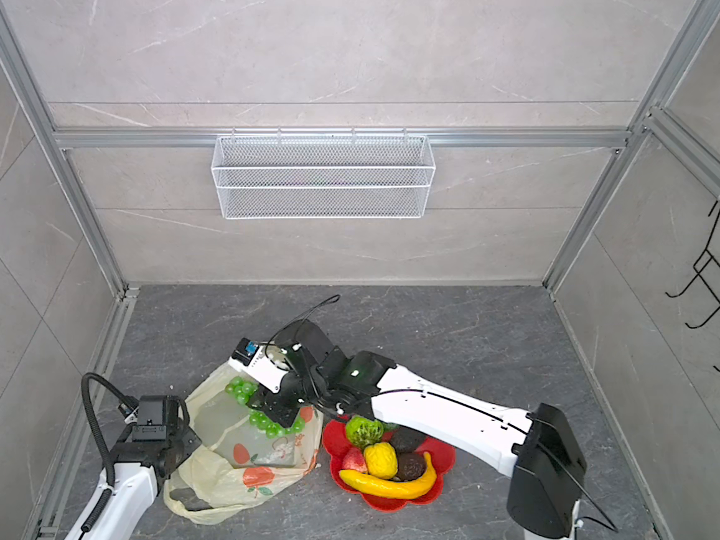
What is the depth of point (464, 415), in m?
0.517
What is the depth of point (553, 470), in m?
0.470
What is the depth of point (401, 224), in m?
1.118
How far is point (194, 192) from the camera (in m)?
1.038
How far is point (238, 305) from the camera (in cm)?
118.7
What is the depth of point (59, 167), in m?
0.961
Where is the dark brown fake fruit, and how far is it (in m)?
(411, 466), 0.852 m
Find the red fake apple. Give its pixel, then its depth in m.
(353, 460), 0.863 m
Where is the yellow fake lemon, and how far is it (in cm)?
(381, 459), 85.8 cm
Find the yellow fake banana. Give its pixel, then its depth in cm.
(406, 490), 81.2 cm
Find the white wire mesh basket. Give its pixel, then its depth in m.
(279, 173), 0.921 m
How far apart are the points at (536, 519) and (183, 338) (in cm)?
86.0
